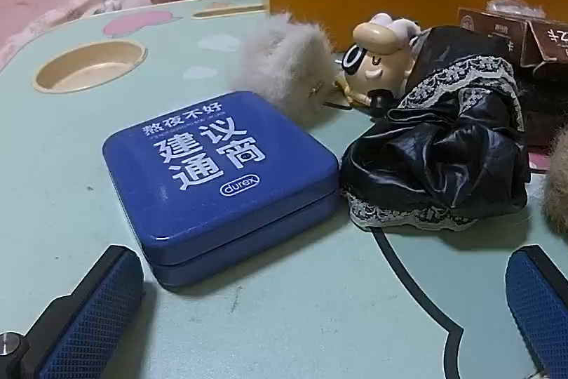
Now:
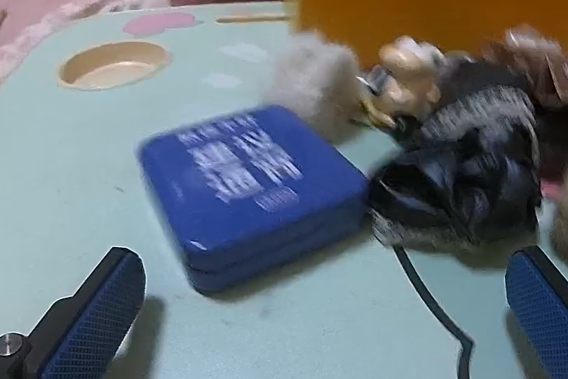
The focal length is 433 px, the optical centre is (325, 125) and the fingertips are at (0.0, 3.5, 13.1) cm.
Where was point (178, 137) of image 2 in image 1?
[144, 131]
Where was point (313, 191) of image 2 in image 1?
[279, 175]
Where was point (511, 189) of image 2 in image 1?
[495, 162]
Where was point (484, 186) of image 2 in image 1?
[465, 160]
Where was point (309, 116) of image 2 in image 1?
[279, 99]
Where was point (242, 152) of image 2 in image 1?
[206, 141]
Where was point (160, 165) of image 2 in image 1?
[123, 161]
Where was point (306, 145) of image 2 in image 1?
[270, 127]
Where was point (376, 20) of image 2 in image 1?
[350, 1]
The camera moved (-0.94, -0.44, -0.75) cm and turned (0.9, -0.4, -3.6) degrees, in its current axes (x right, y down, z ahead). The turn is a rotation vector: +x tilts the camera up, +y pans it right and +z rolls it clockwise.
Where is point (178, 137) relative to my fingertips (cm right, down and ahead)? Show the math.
Same point in image 1: (144, 131)
Lens distortion: too large to triangulate
Depth: about 15.1 cm
Right of the camera: about -5.3 cm
Down from the camera: about 0.4 cm
Offset = (right, down, depth) - fingertips = (-5.3, 0.4, 15.1) - (0.0, 3.5, 13.1) = (-5.3, -3.1, 2.0) cm
Between the fingers? no
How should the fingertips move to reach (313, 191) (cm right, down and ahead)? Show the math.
Same point in image 1: (279, 175)
Lens distortion: small
Without the rotation = (279, 175) rotated by (-0.9, 0.4, 3.6) degrees = (279, 179)
Disparity in x = 279 - 313 = -34 px
Pixels from centre = 279 - 325 = -46 px
Depth = (focal length * move right - pixels from centre * move ahead) / disparity = (433 * (-0.94) - (-46) * (-0.75)) / (-34) = (-407.02 - 34.5) / (-34) = -441.52 / (-34) = 13.0 cm
Right of the camera = (x - centre x) * depth / focal length = (313 - 325) * 13.0 / 433 = -0.4 cm
Down from the camera = (y - centre y) * depth / focal length = (191 - 125) * 13.0 / 433 = 2.0 cm
Offset = (right, down, depth) - fingertips = (-0.4, 2.0, 13.0) - (0.0, 3.5, 13.1) = (-0.4, -1.5, -0.1) cm
Between the fingers? maybe
